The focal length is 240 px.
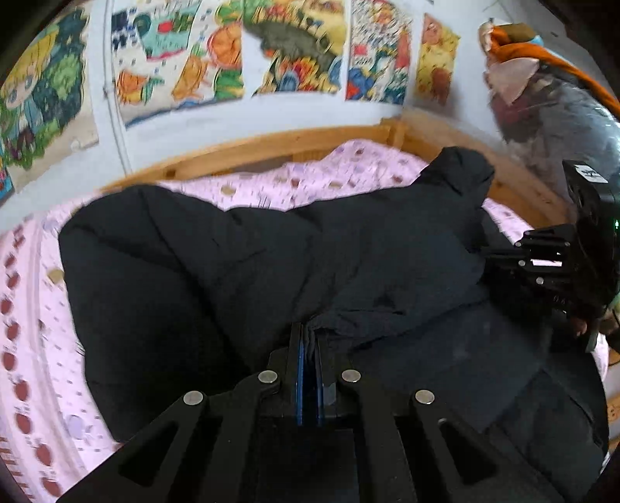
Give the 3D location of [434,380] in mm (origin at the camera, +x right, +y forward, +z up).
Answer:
(84, 127, -72)

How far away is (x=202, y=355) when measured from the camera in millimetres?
129

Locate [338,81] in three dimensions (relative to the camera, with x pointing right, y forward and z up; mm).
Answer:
(81, 460, 472)

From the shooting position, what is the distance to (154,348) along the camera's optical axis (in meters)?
0.120

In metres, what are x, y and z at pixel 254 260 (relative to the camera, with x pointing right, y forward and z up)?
(-0.034, 0.155, 0.006)

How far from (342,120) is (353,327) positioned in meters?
0.612

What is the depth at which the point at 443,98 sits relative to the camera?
642 millimetres

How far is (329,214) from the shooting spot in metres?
0.183

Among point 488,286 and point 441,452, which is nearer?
point 441,452

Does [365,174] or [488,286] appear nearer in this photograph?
[488,286]

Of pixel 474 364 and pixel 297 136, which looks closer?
pixel 474 364

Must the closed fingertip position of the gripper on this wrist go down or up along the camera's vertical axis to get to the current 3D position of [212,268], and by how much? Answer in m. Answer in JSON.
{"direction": "up", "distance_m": 0.035}

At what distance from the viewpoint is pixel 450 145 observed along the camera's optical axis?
491 millimetres

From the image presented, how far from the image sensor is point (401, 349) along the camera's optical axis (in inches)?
5.66

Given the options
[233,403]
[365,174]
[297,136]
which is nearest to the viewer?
[233,403]

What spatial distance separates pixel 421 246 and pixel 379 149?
0.357 m

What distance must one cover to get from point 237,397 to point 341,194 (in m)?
0.312

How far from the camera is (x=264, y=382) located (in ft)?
0.242

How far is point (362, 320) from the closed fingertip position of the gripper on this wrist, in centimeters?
3.5

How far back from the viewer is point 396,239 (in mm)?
161

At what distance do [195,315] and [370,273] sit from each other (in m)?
0.118

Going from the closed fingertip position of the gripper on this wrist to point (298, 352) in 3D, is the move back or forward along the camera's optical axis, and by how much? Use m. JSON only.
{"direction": "back", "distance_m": 0.034}

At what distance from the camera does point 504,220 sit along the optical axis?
1.009 feet

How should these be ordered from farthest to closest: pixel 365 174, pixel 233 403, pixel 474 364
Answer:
pixel 365 174
pixel 474 364
pixel 233 403

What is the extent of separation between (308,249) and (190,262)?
8.2 cm

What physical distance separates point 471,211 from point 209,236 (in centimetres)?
22.4

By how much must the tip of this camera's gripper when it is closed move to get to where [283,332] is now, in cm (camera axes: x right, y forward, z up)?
(-1.2, 0.2, -0.1)
